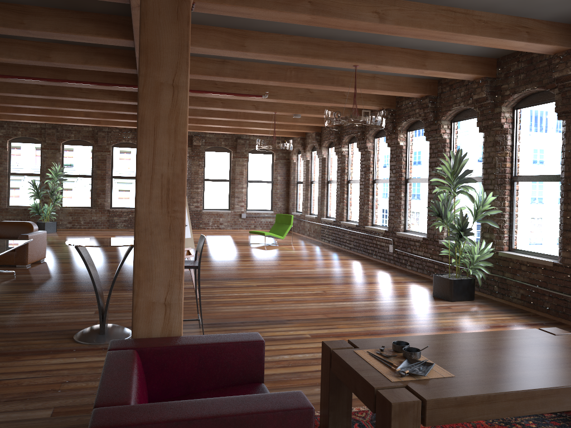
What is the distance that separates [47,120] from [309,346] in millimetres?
11604

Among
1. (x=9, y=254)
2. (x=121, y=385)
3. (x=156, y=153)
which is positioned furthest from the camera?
(x=9, y=254)

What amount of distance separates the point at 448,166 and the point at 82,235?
35.9 ft

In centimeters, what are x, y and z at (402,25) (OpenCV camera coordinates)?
(117, -165, 493)

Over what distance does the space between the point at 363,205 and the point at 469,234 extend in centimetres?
467

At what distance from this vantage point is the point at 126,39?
18.5ft

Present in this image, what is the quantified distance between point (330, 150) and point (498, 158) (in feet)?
23.7

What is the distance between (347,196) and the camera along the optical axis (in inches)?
493

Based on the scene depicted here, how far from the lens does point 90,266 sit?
15.3 feet

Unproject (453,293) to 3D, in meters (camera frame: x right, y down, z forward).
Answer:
(2.27, 1.39, 6.70)

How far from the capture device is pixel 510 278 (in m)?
6.60

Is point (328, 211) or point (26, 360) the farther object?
point (328, 211)

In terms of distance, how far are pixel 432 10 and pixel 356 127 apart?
2.18 meters

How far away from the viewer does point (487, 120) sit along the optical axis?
7114 millimetres

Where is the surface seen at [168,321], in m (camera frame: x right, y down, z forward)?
(-0.69, 0.77, 2.92)

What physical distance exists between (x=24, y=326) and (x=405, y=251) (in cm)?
654

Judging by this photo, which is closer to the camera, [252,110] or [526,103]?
[526,103]

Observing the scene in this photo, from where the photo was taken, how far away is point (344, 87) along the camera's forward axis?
7.91 meters

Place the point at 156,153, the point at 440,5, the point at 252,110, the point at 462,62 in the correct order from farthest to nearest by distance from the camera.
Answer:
1. the point at 252,110
2. the point at 462,62
3. the point at 440,5
4. the point at 156,153

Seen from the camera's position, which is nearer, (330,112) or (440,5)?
(440,5)

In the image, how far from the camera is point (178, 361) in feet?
8.90

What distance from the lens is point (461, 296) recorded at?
675 cm

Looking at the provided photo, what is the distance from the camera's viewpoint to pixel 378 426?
2256 mm
